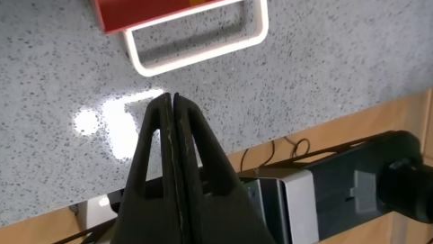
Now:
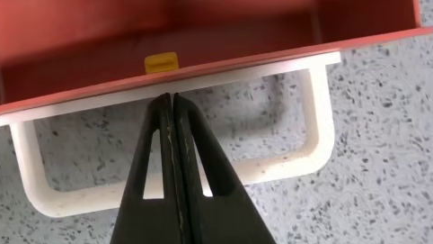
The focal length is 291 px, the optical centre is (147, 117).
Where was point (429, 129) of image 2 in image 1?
out of view
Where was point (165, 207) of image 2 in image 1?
on the gripper
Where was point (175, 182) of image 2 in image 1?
on the gripper
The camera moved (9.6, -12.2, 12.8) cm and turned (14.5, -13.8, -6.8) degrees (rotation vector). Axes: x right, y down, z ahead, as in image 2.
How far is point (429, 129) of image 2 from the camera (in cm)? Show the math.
Same point in image 1: out of view, so can't triangulate
Estimated depth ≈ 17.6 cm
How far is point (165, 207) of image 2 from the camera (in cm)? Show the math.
Same point in image 1: it moves with the camera, so can't triangulate
Estimated depth ≈ 8.0 cm
